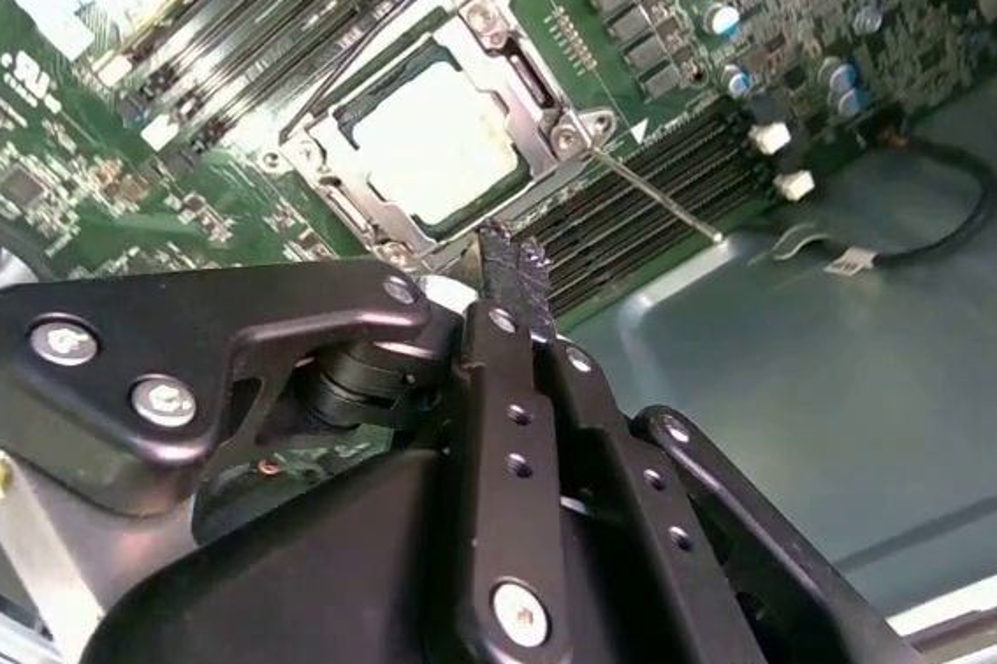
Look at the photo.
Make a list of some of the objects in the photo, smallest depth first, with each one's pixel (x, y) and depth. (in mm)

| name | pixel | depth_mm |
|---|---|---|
| cylindrical capacitor | [721, 20] | 203 |
| cylindrical capacitor | [735, 79] | 212 |
| cylindrical capacitor | [839, 76] | 212 |
| cylindrical capacitor | [848, 104] | 217 |

